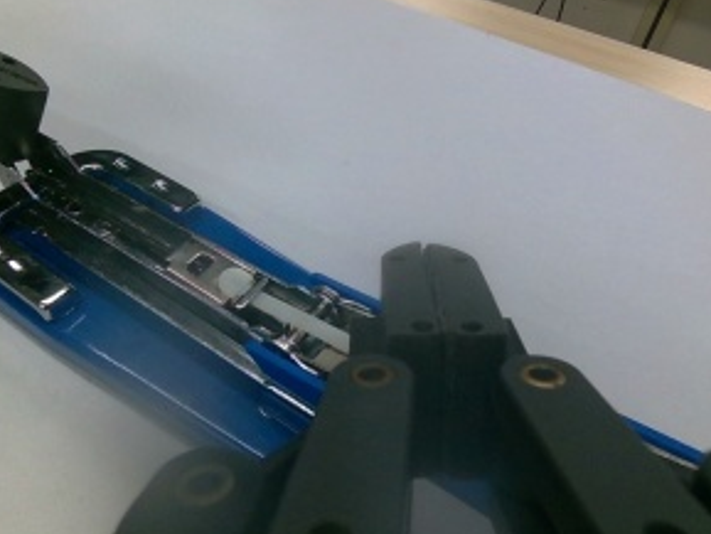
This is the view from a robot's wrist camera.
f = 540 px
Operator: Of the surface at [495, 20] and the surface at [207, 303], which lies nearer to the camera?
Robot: surface at [207, 303]
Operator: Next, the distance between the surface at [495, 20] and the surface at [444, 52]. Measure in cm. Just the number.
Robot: 11.1
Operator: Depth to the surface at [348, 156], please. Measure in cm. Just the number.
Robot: 20.5
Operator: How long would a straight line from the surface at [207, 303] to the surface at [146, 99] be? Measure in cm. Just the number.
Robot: 13.8
